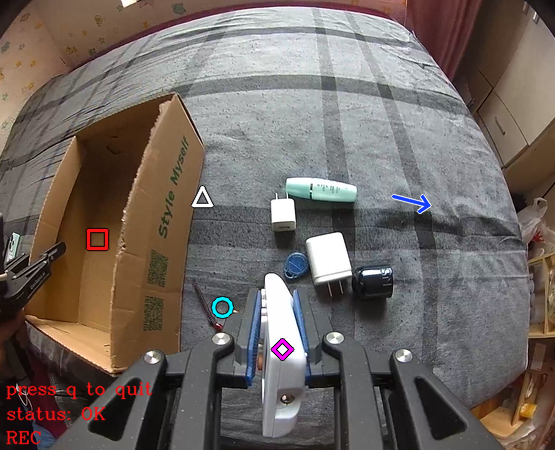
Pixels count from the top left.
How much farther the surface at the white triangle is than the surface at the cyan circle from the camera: 4.9 cm.
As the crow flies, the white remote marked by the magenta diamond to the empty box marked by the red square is 36.8 cm.
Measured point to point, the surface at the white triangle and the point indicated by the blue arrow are 31.3 cm apart.
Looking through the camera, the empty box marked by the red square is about 28.6 cm away.
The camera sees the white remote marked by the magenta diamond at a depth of 6.7 cm.
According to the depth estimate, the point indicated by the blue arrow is 26.9 cm from the camera.
